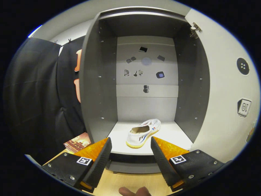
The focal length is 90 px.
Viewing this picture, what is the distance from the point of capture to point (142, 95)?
0.506 meters

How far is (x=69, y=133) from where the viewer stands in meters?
0.810

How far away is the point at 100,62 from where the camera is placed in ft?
0.994

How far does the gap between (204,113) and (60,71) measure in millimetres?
1316

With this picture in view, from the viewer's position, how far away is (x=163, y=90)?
1.599 ft

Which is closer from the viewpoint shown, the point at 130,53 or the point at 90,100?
the point at 90,100

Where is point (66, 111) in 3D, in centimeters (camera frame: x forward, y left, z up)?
(83.9, 74.4, -17.8)

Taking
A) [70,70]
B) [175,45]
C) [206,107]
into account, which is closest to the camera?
[206,107]

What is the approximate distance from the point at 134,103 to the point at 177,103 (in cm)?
25.7

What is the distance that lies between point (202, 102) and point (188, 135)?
0.178m

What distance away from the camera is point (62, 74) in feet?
2.644

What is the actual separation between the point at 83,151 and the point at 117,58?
55.3 cm

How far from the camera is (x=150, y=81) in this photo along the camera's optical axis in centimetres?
49.6

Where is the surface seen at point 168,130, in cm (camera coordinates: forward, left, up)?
(36.9, -18.3, -17.4)

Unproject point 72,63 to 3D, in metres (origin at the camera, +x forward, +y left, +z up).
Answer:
(0.784, 0.665, 0.467)

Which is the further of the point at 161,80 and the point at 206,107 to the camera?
the point at 161,80

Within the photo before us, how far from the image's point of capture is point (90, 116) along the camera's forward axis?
0.244 metres

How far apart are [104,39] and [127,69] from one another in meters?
0.255

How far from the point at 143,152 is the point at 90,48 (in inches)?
16.55

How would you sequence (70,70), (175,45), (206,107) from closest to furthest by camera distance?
(206,107) → (175,45) → (70,70)

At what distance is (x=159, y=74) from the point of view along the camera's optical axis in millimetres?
485

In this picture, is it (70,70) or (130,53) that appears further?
(70,70)

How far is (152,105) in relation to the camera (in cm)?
50.5
